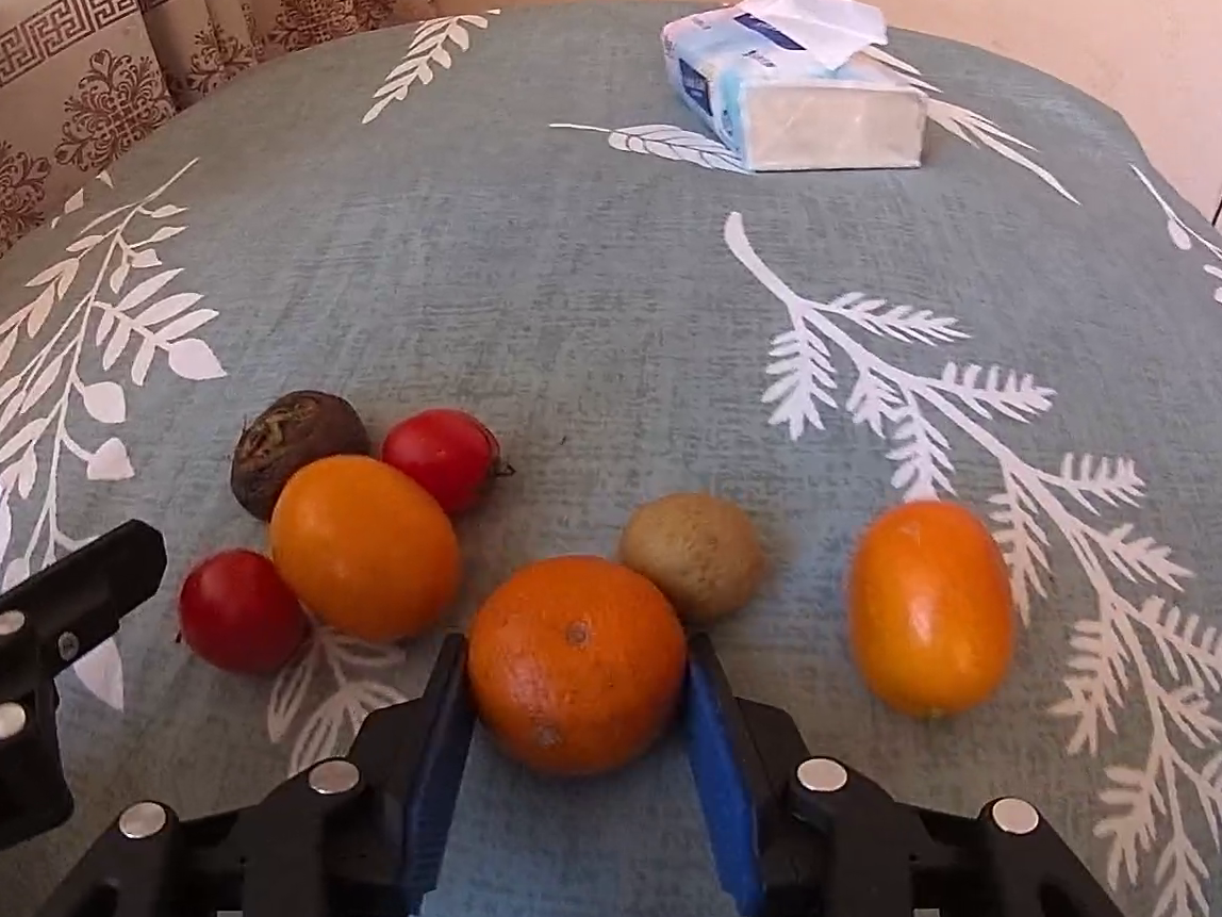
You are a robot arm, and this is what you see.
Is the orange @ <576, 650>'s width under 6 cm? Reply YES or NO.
YES.
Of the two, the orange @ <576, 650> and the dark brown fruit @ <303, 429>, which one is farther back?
The dark brown fruit.
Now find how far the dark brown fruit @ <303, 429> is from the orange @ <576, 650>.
9.6 cm.
